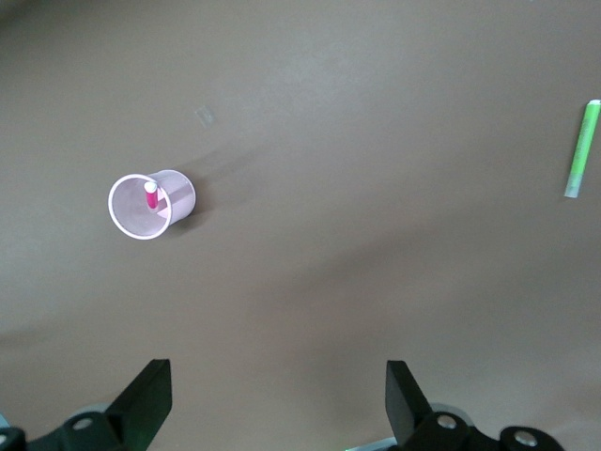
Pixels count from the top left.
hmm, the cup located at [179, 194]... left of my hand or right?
Left.

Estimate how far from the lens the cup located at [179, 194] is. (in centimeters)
52.2 cm.

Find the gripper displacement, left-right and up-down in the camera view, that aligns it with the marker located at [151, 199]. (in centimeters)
Left by 21.4 cm; up by 7.3 cm.

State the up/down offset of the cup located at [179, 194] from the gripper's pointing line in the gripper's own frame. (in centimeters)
Up by 8.2 cm.

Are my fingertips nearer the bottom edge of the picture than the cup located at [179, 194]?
Yes.

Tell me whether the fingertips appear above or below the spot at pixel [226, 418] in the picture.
Above.

